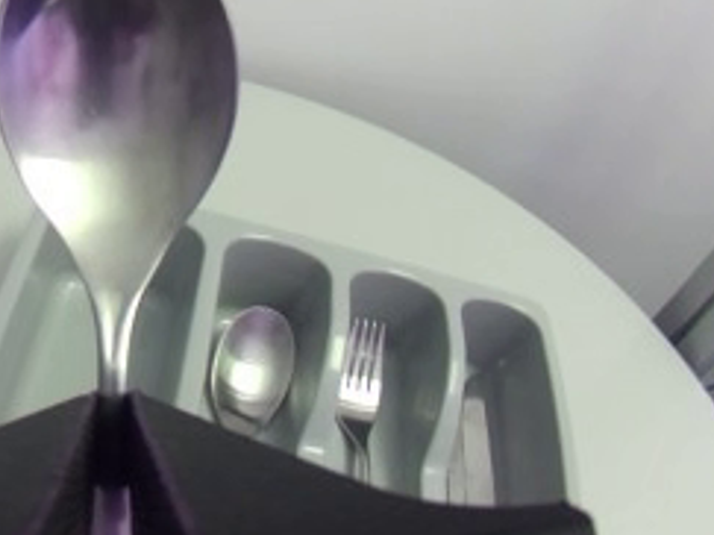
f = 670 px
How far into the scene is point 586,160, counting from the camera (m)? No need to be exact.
0.70 m
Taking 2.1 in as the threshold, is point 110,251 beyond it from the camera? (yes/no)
yes
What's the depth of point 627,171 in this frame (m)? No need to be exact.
0.72 m
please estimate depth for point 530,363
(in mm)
371 mm
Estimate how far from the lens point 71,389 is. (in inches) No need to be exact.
12 in
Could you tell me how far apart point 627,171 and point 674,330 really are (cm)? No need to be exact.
23 cm
